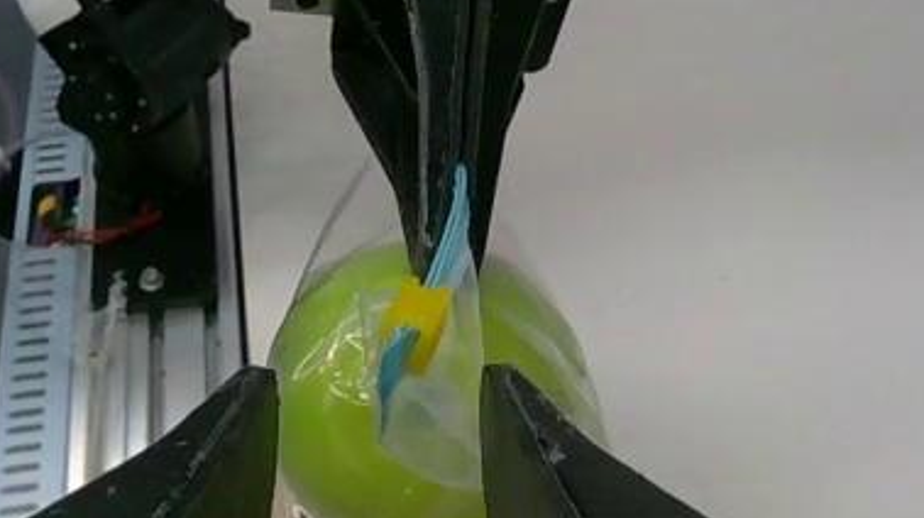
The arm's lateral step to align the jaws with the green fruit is 0.002 meters to the right.
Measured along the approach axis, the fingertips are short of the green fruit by 0.008 meters.
